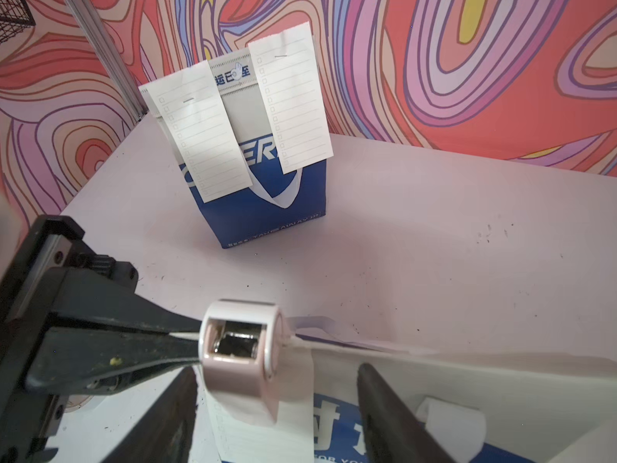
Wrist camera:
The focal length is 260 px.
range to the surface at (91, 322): 10.9 centimeters.
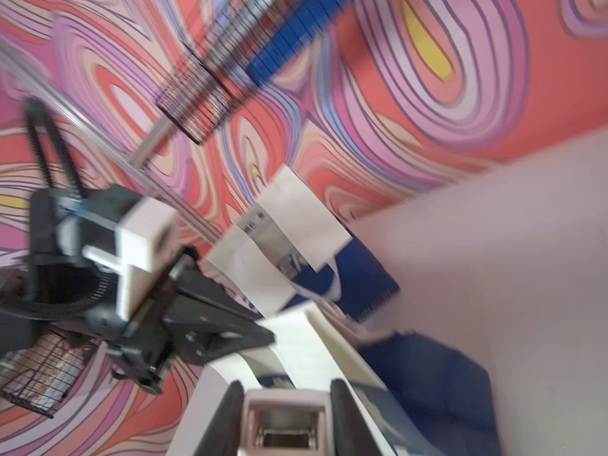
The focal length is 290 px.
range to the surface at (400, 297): 50.6 centimeters.
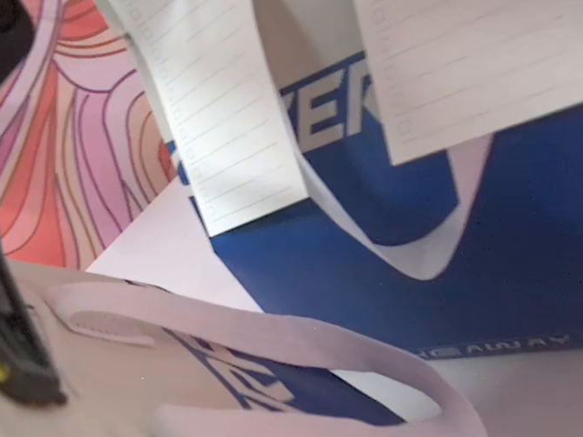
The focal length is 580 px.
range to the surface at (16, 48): 13.6 centimeters.
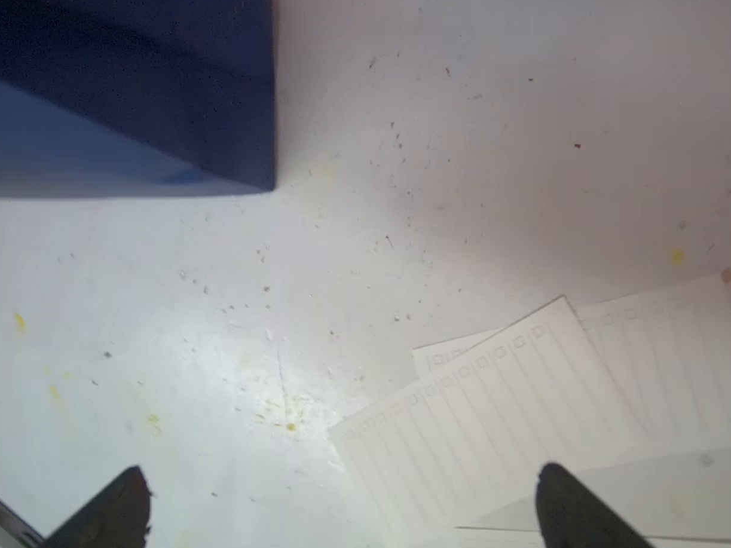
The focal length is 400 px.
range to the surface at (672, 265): 19.2 centimeters.
